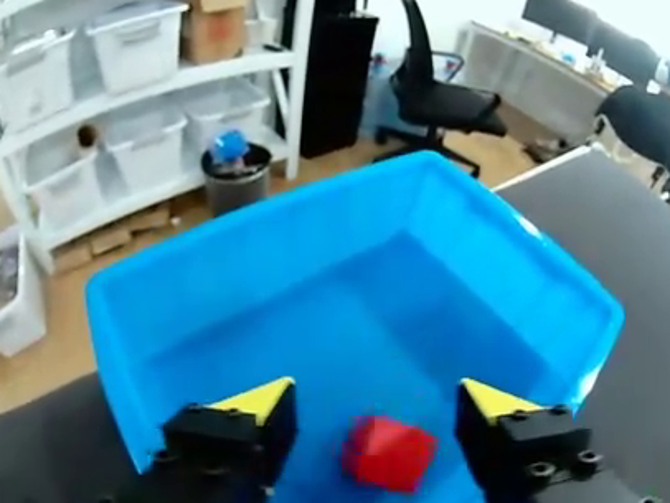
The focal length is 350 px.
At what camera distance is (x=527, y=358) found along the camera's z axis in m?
0.199

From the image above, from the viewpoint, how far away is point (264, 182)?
1.181m

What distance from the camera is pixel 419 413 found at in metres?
0.174

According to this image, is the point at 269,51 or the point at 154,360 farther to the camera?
the point at 269,51

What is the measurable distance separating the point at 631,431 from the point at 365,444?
20.8cm

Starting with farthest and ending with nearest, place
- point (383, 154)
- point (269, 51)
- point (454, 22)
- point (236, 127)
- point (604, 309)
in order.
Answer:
point (454, 22)
point (383, 154)
point (236, 127)
point (269, 51)
point (604, 309)

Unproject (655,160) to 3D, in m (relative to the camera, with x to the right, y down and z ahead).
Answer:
(1.298, -0.384, 0.935)

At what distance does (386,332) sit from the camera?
0.209m

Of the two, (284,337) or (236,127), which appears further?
(236,127)

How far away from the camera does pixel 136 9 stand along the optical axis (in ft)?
2.605

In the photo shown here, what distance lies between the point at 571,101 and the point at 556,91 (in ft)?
0.481

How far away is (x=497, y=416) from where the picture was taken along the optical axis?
74mm

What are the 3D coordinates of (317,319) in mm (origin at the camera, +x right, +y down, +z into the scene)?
(-11, 41, 209)

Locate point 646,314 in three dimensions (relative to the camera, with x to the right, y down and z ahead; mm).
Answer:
(305, 64, 238)

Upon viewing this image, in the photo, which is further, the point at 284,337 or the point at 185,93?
the point at 185,93

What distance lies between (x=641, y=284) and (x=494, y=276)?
0.753 feet

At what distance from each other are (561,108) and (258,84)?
7.476 feet

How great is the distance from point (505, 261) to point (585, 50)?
2.972 metres

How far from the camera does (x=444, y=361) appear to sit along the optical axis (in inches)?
7.79

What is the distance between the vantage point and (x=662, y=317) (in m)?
0.236

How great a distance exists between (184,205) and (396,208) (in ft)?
4.143

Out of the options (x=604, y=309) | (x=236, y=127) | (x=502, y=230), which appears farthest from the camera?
(x=236, y=127)

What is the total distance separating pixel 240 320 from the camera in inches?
7.90
